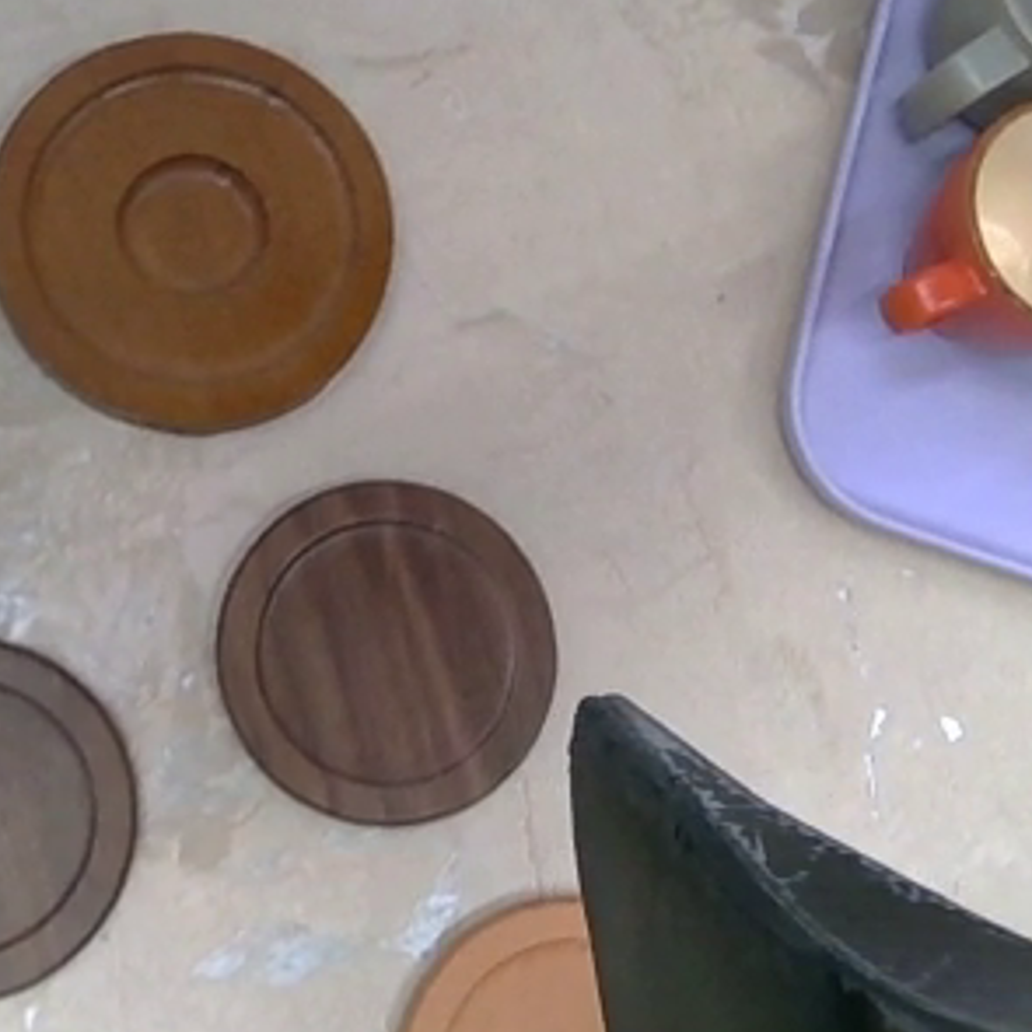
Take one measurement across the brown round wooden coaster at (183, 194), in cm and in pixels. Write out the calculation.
True span ≈ 10.9 cm
Edges: (188, 36), (188, 432)
Span in the image = 432 − 36 = 396 px
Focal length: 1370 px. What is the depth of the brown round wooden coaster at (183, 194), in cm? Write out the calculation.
Depth = focal length × true span / span in the image = 1370 × 10.9 / 396 = 37.7 cm
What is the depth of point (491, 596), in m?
0.36
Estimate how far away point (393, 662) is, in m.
0.36
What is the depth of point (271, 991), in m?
0.35
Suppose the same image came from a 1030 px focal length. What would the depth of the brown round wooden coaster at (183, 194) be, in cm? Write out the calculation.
Depth = focal length × true span / span in the image = 1030 × 10.9 / 396 = 28.4 cm
